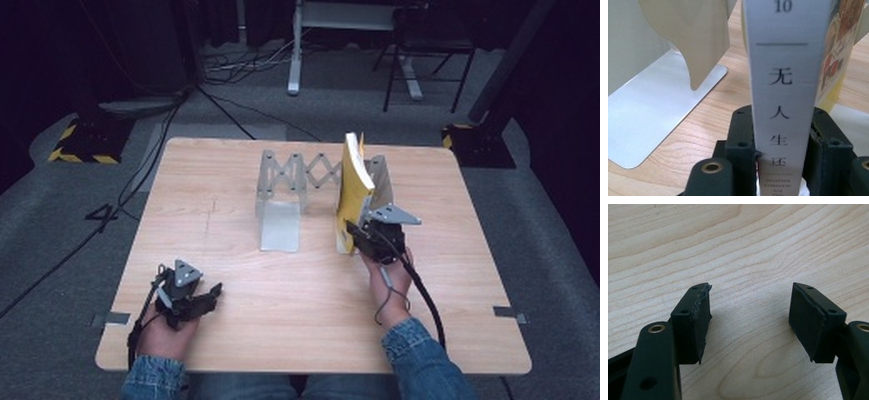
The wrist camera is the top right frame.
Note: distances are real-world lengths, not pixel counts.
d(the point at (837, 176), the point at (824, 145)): 10 millimetres
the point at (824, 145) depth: 71 millimetres
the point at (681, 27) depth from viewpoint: 187 millimetres
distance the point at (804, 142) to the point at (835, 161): 11 millimetres
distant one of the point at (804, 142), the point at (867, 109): the point at (867, 109)
